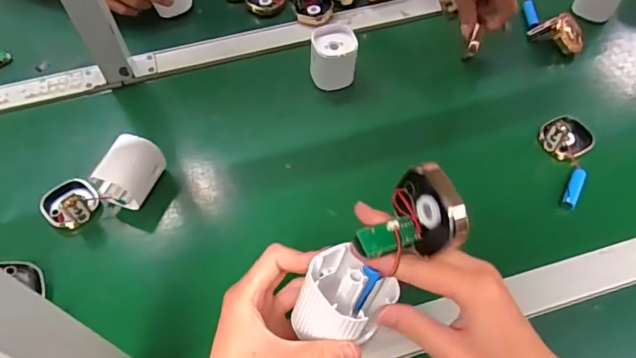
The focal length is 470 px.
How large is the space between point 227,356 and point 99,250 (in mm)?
283

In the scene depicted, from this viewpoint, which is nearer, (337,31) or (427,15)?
(337,31)

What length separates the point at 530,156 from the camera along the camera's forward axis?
1.997ft

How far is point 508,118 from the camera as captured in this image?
649mm

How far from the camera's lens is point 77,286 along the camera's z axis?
0.49 meters

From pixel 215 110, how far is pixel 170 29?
0.604ft

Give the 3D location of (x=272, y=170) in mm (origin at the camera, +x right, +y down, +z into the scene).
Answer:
(-65, -12, 670)

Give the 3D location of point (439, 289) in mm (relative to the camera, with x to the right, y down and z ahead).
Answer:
(74, 67, 286)

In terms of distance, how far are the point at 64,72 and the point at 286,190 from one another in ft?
1.17

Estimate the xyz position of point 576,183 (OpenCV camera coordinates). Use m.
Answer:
(0.292, 0.005, 0.529)

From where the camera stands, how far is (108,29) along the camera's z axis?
57.7 cm

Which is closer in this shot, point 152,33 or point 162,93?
point 162,93

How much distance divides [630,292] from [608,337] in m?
0.06

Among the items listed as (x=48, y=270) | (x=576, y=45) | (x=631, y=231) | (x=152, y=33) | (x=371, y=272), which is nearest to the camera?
(x=371, y=272)

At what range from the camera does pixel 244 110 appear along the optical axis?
0.66m

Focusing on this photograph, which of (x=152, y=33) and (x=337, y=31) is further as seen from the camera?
(x=152, y=33)

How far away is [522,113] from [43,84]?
665mm

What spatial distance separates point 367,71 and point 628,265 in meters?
0.42

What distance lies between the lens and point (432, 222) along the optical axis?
0.28 meters

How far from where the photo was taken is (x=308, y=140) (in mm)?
669

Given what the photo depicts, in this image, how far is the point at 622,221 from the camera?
0.58m

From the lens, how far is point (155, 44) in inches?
29.15

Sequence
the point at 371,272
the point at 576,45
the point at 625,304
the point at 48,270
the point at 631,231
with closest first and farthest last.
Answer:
the point at 371,272, the point at 625,304, the point at 48,270, the point at 631,231, the point at 576,45
